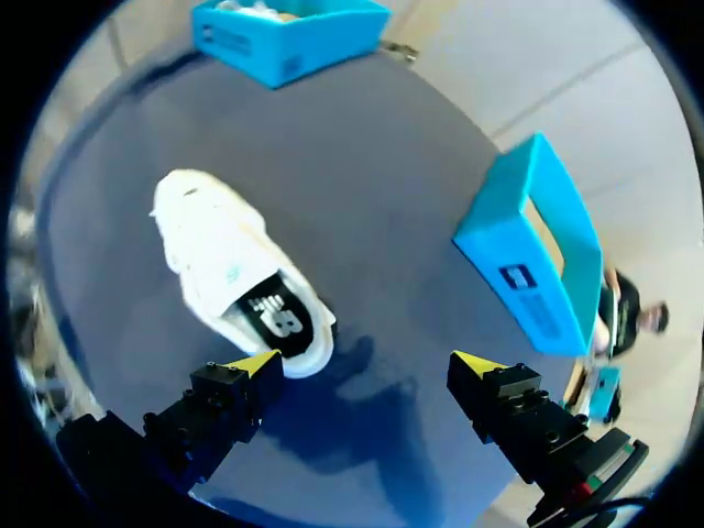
how about pixel column 499, row 393, is it farther than 3 centimetres from the camera
A) No
B) Yes
B
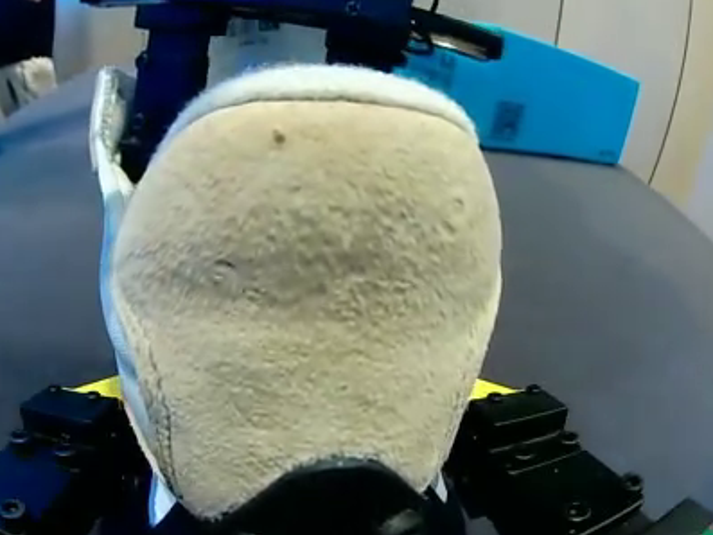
how about pixel column 101, row 146, is it farther than 4.5 centimetres from the camera
A) No
B) Yes
B
